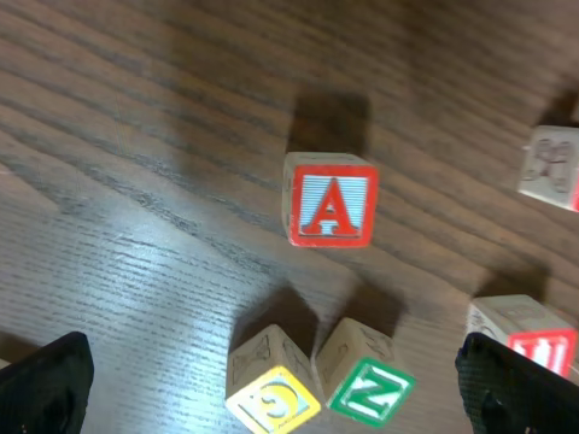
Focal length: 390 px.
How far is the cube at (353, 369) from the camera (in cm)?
16.7
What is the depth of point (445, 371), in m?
0.201
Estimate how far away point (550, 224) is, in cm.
18.0
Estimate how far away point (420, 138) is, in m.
0.164
